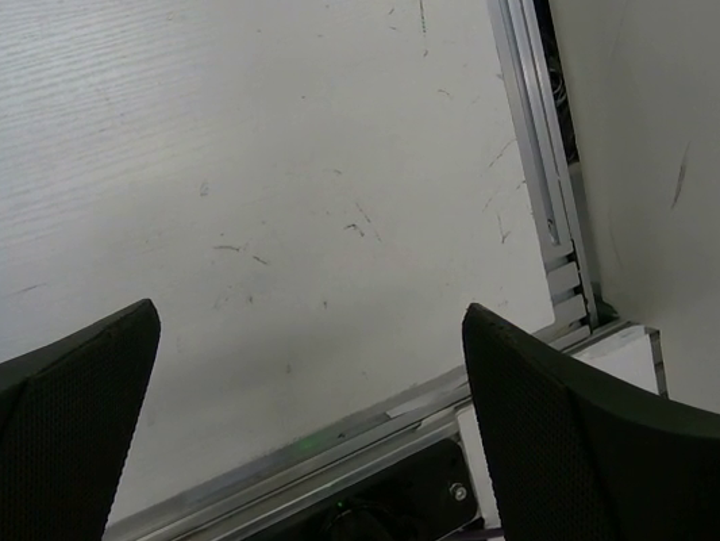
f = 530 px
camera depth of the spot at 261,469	14 inches
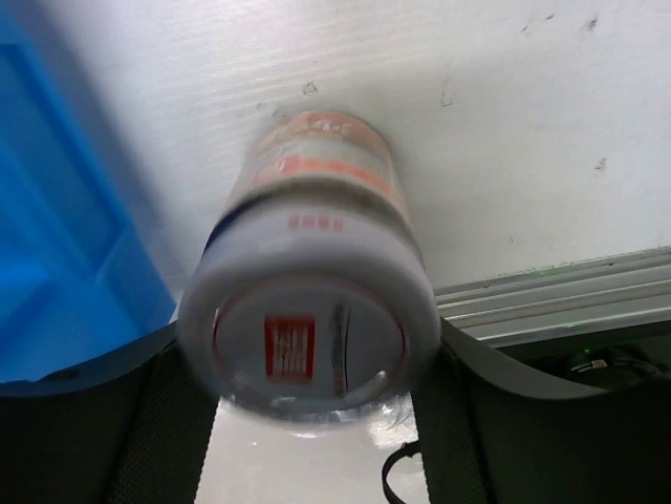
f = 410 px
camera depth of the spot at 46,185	5 inches
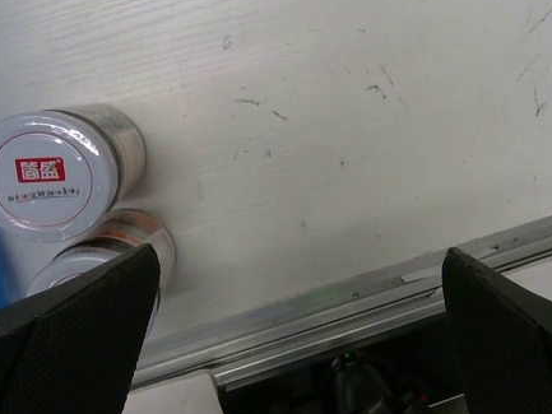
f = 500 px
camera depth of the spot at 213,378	15 inches
